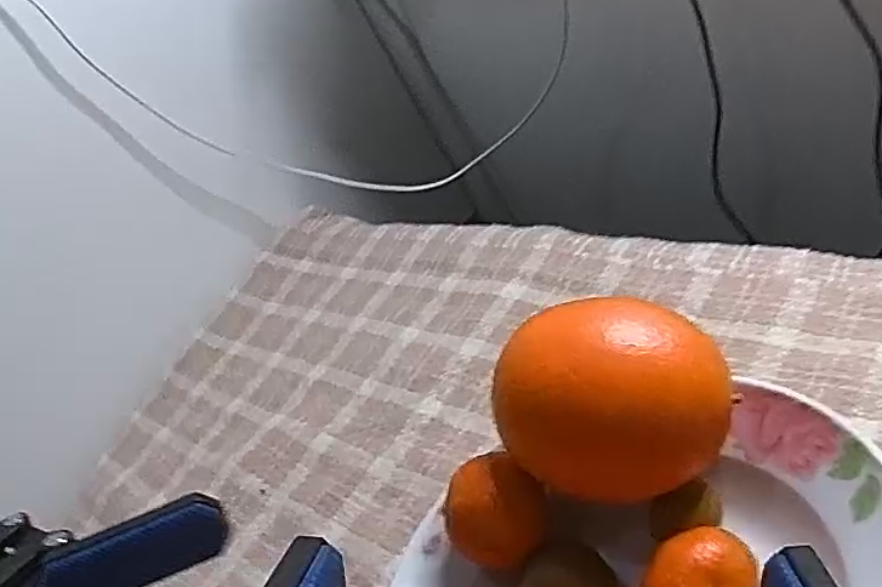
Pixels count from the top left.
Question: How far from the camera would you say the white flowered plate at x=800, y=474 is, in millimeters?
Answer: The white flowered plate at x=800, y=474 sits about 233 millimeters away.

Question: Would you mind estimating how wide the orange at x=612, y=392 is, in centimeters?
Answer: Best guess: 7.2 centimeters.

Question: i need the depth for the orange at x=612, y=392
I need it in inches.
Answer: That's 8.3 inches.

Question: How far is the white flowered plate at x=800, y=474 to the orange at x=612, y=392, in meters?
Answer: That's roughly 0.074 meters.

